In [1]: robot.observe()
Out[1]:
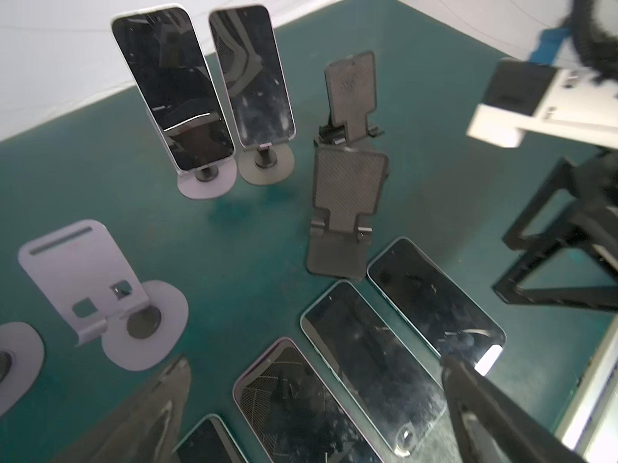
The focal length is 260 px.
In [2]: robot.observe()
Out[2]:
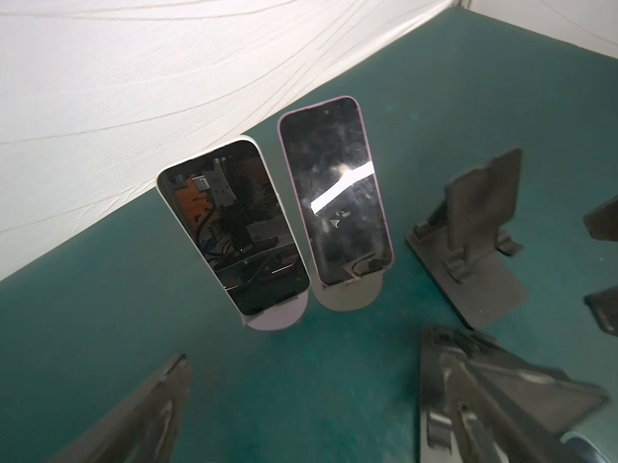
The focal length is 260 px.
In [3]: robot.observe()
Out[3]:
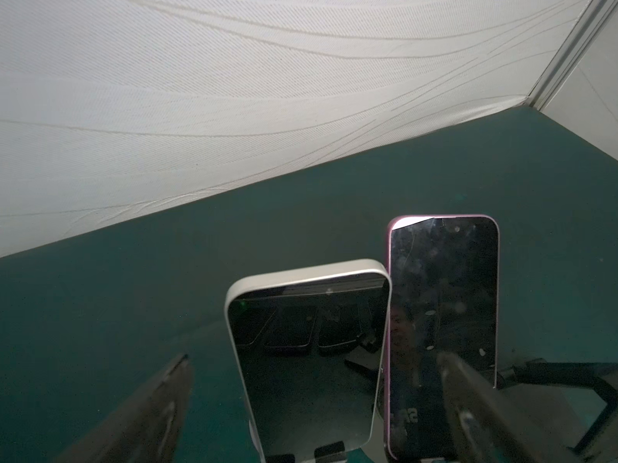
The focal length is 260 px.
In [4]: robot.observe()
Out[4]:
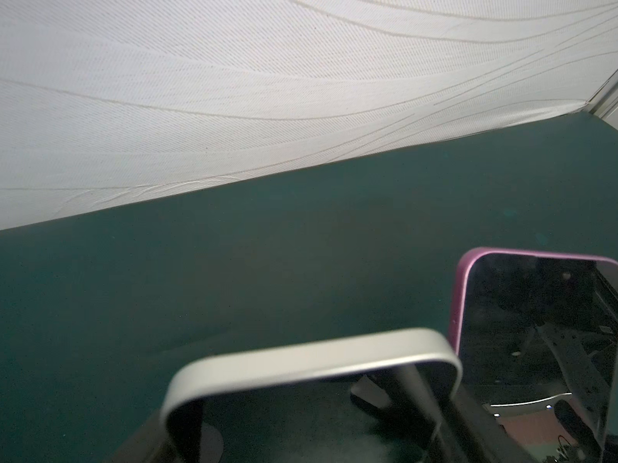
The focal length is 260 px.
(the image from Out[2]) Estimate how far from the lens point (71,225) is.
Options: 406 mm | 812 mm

406 mm

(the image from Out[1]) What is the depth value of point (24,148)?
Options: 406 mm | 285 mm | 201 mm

406 mm

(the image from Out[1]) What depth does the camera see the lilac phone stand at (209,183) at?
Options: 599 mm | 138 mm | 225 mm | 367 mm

367 mm

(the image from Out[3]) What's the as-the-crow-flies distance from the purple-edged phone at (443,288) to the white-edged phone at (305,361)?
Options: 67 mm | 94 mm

94 mm

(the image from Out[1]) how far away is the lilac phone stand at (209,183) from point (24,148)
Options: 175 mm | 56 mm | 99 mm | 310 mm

310 mm

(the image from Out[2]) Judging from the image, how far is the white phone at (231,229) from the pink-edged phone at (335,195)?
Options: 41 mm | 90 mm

90 mm

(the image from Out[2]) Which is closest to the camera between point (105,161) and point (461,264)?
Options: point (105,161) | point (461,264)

point (461,264)

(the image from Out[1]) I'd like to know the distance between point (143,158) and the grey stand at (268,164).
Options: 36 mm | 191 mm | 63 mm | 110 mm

191 mm

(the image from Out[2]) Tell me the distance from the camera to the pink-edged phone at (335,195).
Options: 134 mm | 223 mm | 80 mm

223 mm

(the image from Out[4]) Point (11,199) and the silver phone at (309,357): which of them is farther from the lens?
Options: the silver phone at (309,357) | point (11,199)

point (11,199)

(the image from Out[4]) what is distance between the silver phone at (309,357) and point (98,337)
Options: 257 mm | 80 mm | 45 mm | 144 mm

257 mm

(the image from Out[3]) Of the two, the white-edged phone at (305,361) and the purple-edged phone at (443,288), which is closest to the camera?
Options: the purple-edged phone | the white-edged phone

the white-edged phone

